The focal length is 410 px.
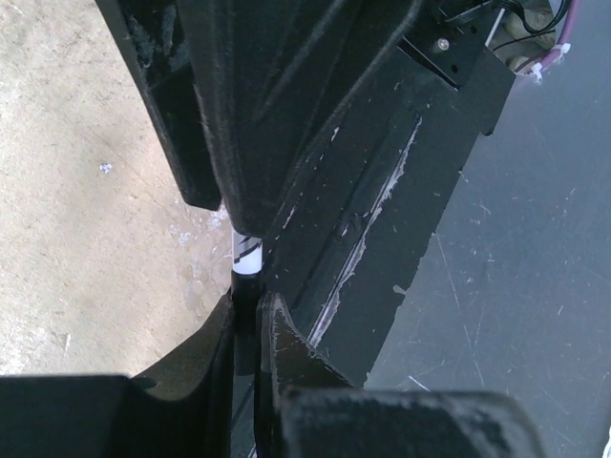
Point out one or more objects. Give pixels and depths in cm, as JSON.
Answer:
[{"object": "marker", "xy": [245, 250], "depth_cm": 13.0}]

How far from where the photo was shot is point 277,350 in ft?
0.29

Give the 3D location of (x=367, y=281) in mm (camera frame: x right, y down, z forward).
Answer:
(41, 35, 281)

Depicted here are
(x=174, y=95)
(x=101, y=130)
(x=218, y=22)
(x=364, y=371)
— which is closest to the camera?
(x=218, y=22)

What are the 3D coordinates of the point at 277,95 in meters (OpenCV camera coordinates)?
(-0.007, -0.033, 0.101)

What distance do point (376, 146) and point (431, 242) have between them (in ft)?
0.27

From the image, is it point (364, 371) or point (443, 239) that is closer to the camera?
point (364, 371)

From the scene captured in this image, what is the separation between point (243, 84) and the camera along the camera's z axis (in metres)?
0.09

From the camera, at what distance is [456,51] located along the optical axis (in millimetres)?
319

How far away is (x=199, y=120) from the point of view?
115 mm

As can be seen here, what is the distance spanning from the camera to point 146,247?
228 millimetres

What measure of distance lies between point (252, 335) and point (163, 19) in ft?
0.30

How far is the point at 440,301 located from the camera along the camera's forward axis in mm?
306

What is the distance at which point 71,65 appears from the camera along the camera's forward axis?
217 mm

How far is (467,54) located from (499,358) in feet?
0.77

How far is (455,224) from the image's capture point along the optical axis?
0.32m

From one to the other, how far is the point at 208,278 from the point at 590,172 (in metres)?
0.35
